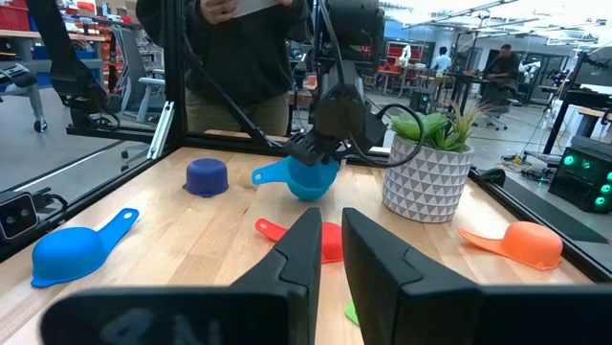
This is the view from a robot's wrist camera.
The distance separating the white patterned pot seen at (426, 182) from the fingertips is 421 mm.
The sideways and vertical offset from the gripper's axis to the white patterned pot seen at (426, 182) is 177 mm to the right and 131 mm down.
